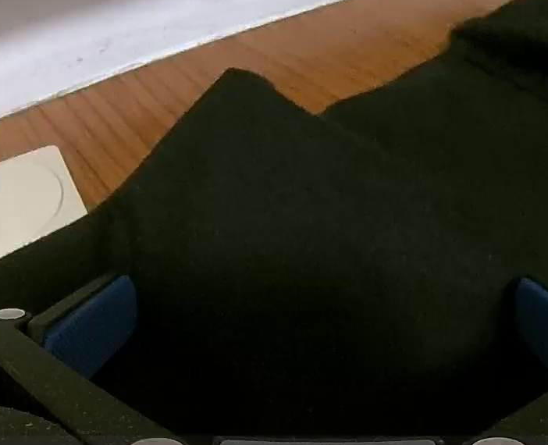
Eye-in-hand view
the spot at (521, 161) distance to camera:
8.4 inches
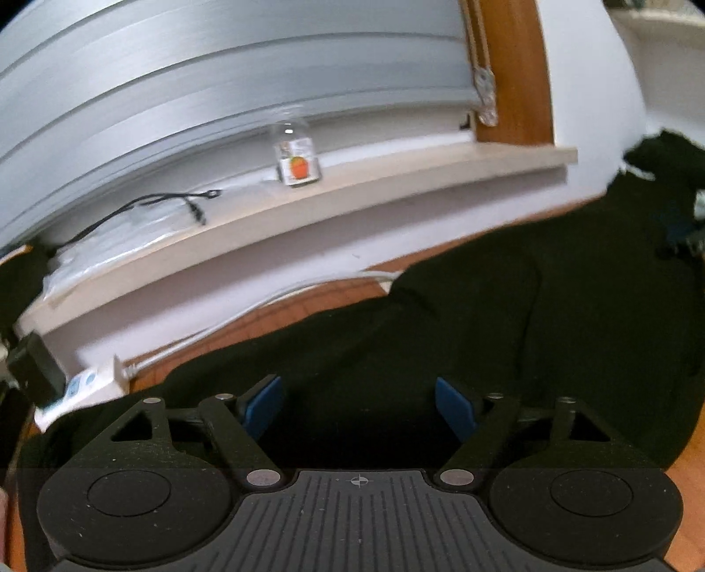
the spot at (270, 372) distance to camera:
8.1 inches
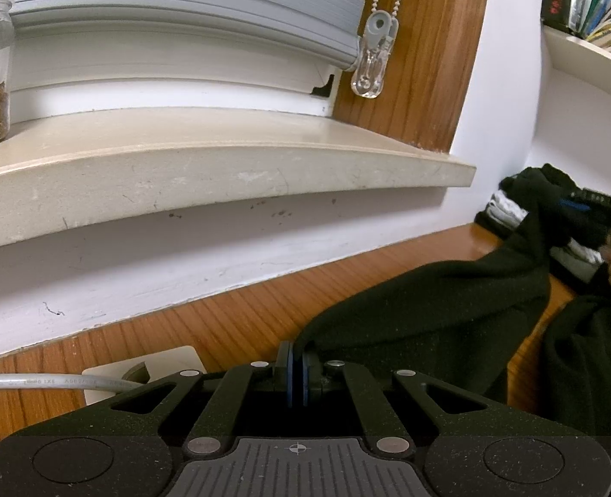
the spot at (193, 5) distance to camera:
6.2 inches
